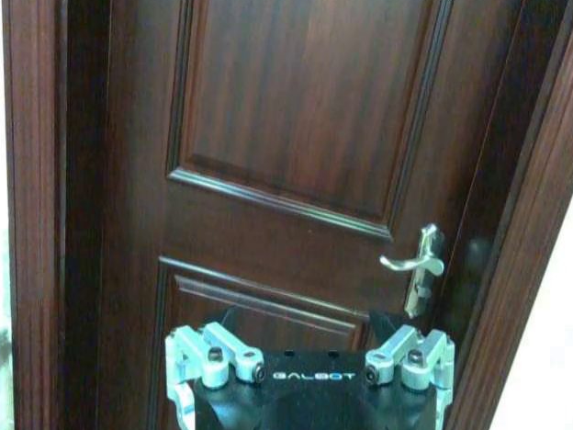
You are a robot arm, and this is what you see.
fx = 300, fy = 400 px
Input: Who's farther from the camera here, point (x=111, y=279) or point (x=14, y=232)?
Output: Point (x=111, y=279)
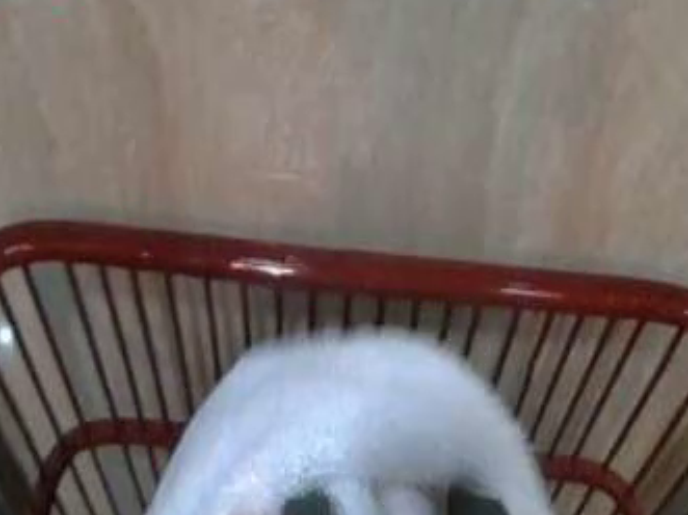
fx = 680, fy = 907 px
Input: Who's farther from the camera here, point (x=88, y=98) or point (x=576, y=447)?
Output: Point (x=576, y=447)
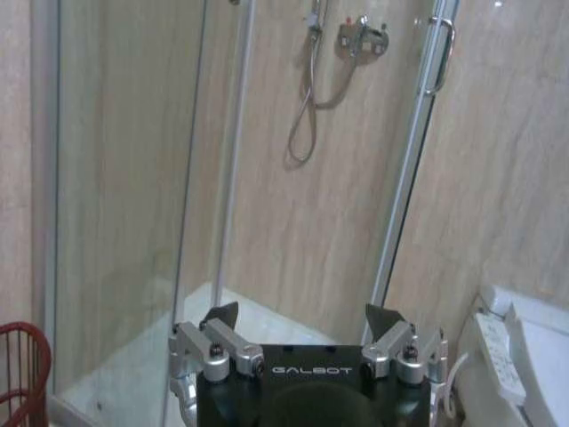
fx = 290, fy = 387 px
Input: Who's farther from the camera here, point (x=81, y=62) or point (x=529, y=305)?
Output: Point (x=529, y=305)
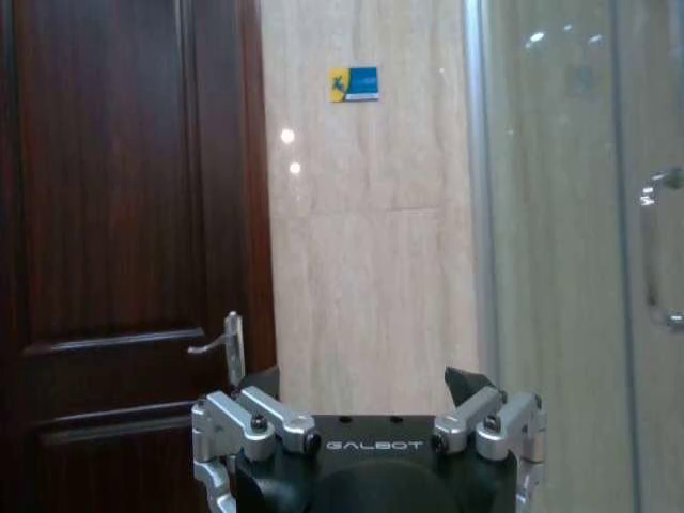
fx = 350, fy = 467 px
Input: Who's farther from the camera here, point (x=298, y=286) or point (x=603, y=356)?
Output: Point (x=298, y=286)
